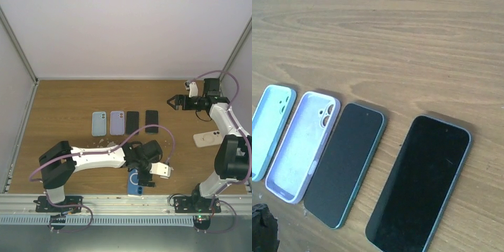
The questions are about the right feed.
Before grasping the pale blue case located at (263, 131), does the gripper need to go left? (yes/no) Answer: yes
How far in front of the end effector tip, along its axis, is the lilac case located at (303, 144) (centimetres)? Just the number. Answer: 26.2
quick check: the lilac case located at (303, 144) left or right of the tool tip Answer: left
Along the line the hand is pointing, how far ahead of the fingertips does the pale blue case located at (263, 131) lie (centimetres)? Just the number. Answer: 31.8
